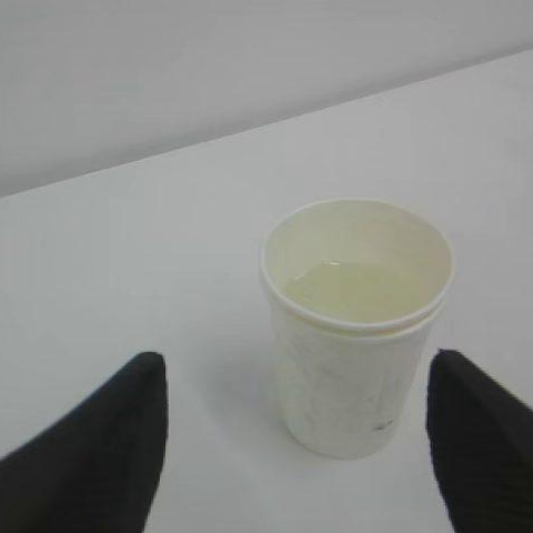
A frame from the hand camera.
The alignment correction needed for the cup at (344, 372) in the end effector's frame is 1.7 centimeters right and 3.5 centimeters down.
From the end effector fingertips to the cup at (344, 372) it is 7.1 centimeters.
